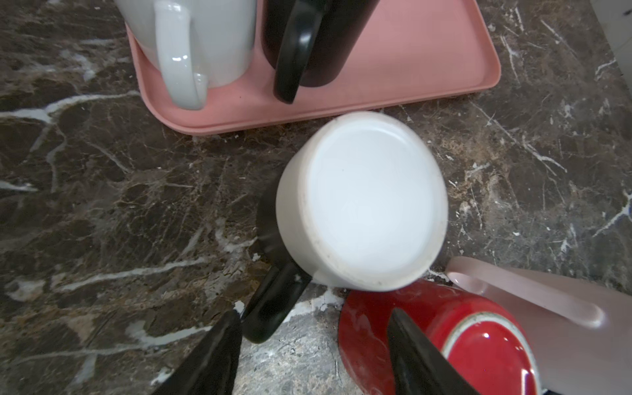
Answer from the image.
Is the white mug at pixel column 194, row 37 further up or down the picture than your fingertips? Up
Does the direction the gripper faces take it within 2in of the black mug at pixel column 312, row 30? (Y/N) N
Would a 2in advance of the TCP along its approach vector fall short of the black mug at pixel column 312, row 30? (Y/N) Y
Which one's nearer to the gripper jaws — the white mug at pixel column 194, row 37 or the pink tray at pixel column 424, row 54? The white mug
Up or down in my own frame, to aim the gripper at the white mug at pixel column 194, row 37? Up
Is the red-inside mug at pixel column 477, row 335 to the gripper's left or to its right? Right
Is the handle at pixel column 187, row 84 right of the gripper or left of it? Left
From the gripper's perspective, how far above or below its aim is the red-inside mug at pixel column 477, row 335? Down by 0.7in
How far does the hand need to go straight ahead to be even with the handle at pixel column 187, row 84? 2.8in
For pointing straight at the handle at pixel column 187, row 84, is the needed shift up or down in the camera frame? Up
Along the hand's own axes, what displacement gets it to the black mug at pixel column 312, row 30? Right by 0.1in / up by 4.3in / forward by 3.4in
